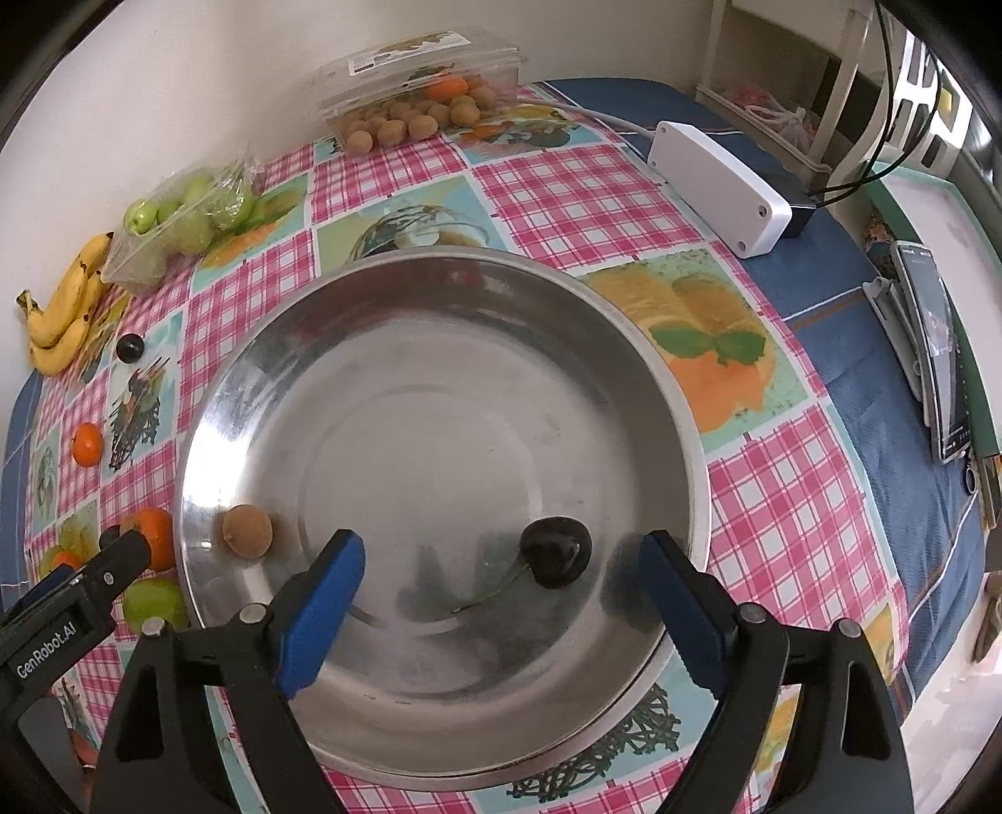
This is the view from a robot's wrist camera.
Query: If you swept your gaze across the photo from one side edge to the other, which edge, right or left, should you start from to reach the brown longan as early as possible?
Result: left
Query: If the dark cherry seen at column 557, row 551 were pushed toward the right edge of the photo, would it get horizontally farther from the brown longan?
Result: yes
